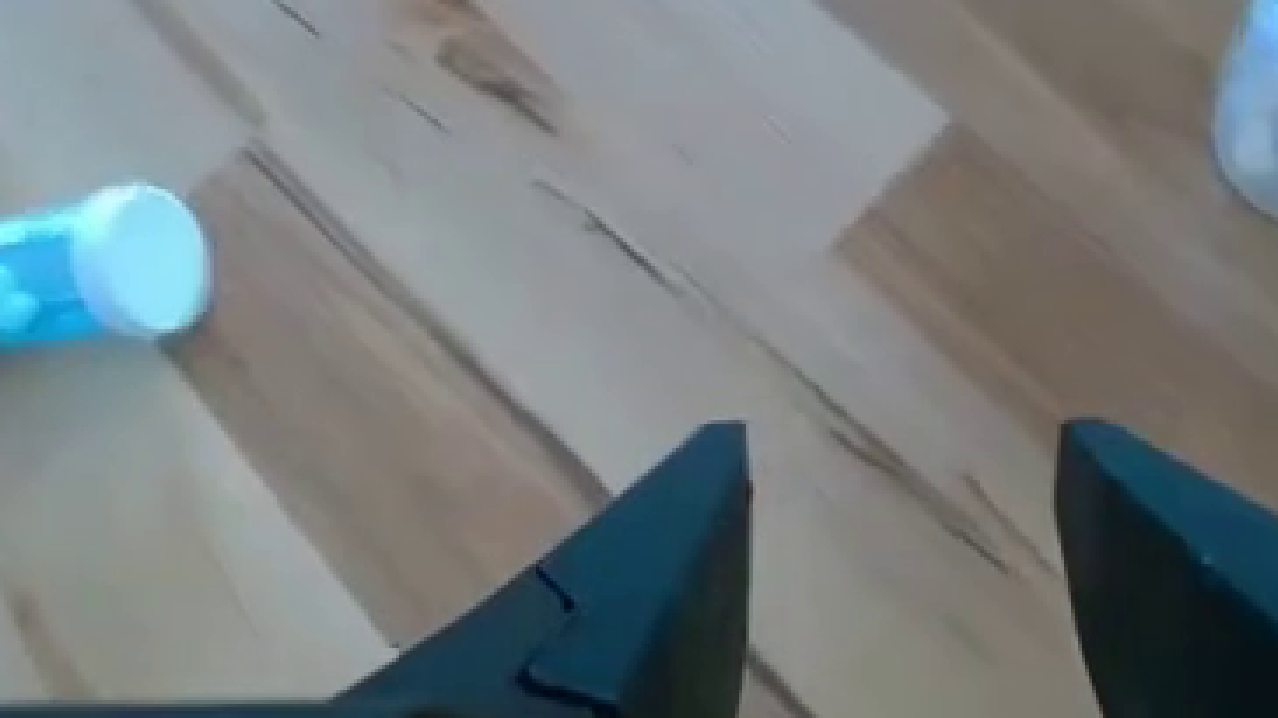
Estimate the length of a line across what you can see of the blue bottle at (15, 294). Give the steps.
Real size ≈ 2.4 cm
Edge pixels: (9, 218), (20, 347)
Size in the image = √((20 − 9)² + (347 − 218)²) = 129 px
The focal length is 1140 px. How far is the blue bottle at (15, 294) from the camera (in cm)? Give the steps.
Distance from the camera = focal length × real size / size in the image = 1140 × 2.4 / 129 = 21.2 cm
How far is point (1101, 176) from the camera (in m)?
0.196
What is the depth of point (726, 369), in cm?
19.6
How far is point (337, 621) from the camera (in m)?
0.194
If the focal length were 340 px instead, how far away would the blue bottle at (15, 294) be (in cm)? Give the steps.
Distance from the camera = focal length × real size / size in the image = 340 × 2.4 / 129 = 6.3 cm
